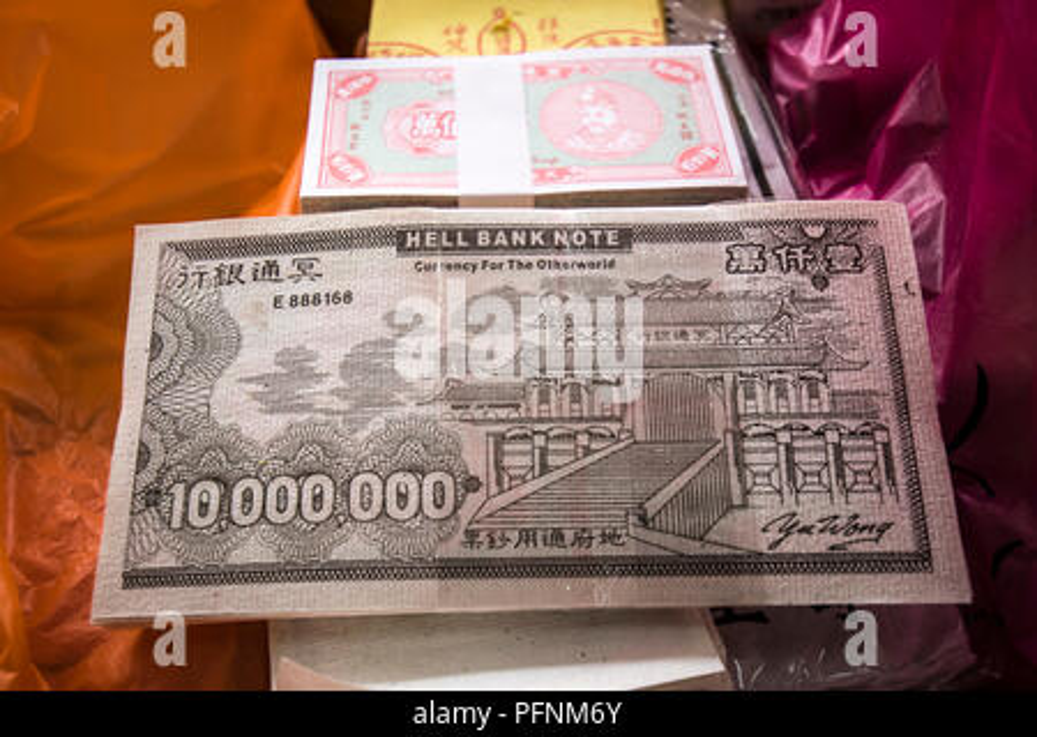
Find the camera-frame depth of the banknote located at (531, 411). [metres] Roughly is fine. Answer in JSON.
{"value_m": 0.36}
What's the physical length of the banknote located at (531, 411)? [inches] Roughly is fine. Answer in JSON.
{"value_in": 8}
